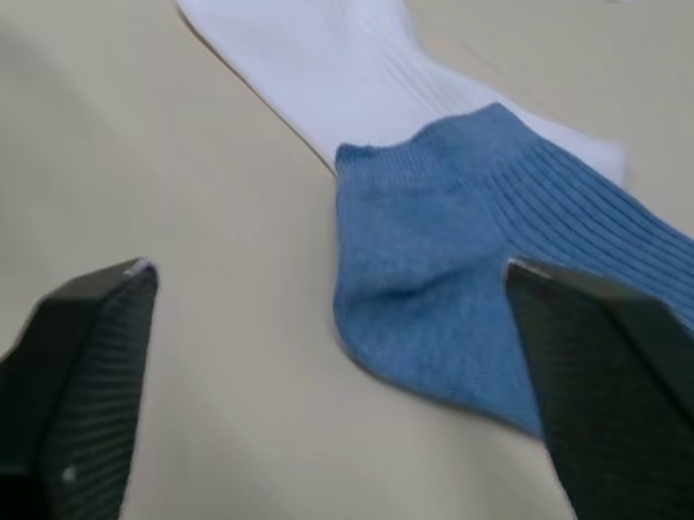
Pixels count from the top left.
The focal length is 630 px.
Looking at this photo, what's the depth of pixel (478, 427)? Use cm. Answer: Pixel (478, 427) is at a depth of 16.2 cm.
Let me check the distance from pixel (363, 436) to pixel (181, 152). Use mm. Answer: The distance from pixel (363, 436) to pixel (181, 152) is 102 mm.
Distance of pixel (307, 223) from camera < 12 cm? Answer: No
